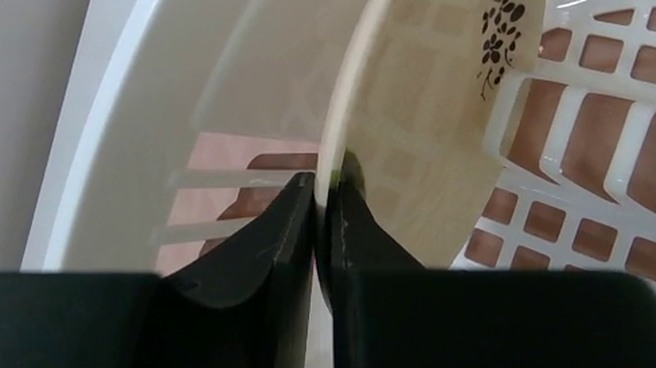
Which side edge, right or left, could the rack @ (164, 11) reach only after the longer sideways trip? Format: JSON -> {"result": "right"}
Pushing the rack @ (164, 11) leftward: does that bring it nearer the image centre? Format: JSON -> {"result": "no"}
